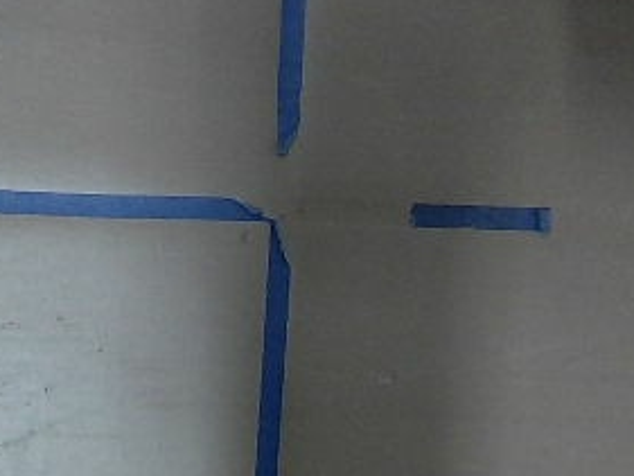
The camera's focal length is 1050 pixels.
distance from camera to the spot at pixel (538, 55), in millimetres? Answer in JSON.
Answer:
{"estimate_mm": 467}
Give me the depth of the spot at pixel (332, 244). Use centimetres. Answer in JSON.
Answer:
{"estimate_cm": 46.6}
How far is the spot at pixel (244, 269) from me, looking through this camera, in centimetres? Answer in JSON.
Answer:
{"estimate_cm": 46.2}
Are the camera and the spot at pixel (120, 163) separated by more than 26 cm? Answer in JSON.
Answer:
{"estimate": true}
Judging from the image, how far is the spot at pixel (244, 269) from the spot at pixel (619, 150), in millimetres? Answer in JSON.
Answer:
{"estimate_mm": 168}
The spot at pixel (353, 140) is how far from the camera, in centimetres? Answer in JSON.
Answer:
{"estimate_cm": 46.2}
